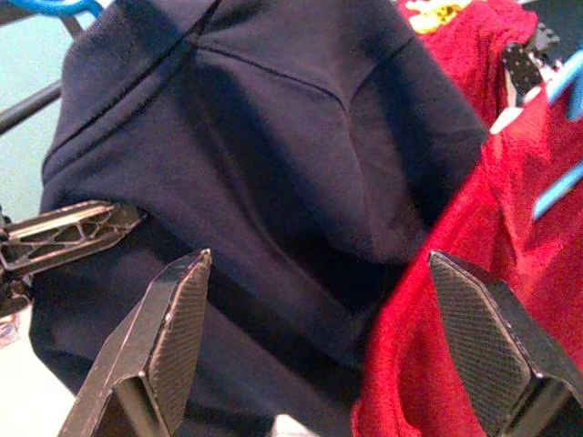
depth from camera for the spot at pixel (x=544, y=381)
No need to be exact. Say it as you would aloud.
sixty-seven millimetres

How far does the camera sit from the spot at pixel (x=533, y=397)? No need to be exact. Say it as you would aloud.
sixty-nine millimetres

the camera and the spot at pixel (x=199, y=313) more than 74 millimetres apart? Answer yes or no.
yes

If you measured straight from the spot at pixel (x=154, y=404) to the spot at pixel (x=476, y=274) with a ruler, what would you get? No need to be exact. Say it as you would aloud.
seventy-nine millimetres

Could you tell me how far apart the spot at pixel (x=459, y=339) and the spot at pixel (x=199, y=313) really are? No need to be exact. Say it as you would aloud.
sixty-seven millimetres

Which is closer to where the photo was taken from, the spot at pixel (x=154, y=404) or the spot at pixel (x=459, y=339)?
the spot at pixel (x=154, y=404)

Not the pixel distance, the real one: how far is the spot at pixel (x=533, y=397) from the spot at pixel (x=544, y=381)? No need to be exact. Say it as you would aloud.
five millimetres

